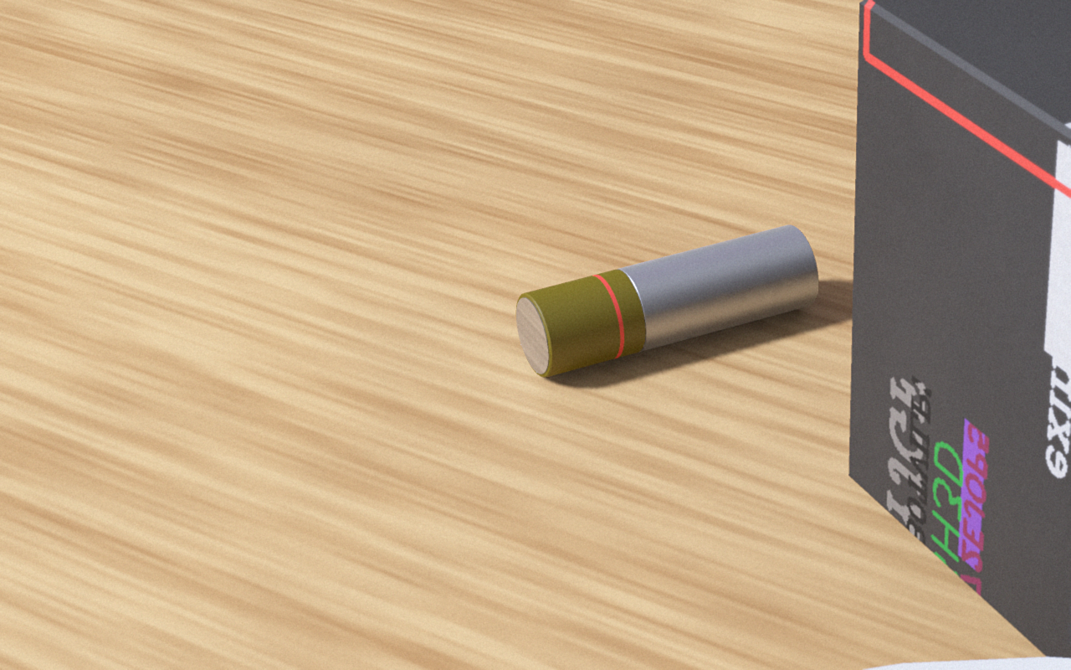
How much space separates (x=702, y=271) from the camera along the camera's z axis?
17.25 inches

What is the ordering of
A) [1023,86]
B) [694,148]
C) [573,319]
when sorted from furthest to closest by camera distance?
[694,148] → [573,319] → [1023,86]

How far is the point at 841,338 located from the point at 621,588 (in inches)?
3.10

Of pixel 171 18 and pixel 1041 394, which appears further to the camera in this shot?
pixel 171 18

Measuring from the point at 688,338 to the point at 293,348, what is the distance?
0.067 meters

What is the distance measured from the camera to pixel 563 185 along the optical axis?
49.6cm

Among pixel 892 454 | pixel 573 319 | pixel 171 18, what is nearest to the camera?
pixel 892 454

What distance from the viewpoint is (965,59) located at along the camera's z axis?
1.141ft

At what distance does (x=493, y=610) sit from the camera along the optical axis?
0.382 metres

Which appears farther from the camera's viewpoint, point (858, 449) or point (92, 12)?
point (92, 12)

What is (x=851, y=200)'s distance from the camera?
1.594 feet

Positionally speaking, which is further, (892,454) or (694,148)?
(694,148)

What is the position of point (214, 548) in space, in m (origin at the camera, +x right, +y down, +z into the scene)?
(-0.048, 0.032, 0.398)

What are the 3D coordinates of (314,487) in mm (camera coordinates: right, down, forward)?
(-34, 24, 412)

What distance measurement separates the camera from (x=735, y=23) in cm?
55.6

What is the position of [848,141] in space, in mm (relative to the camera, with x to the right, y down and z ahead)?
(60, -37, 507)

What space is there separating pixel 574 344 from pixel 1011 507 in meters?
0.091

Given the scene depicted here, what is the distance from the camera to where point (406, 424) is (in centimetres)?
42.6

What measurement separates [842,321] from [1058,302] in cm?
10.9

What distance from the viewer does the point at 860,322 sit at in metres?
0.390

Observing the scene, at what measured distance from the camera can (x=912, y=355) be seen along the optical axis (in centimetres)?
37.9

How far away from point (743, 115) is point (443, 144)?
0.059 meters

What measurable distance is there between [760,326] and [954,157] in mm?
98
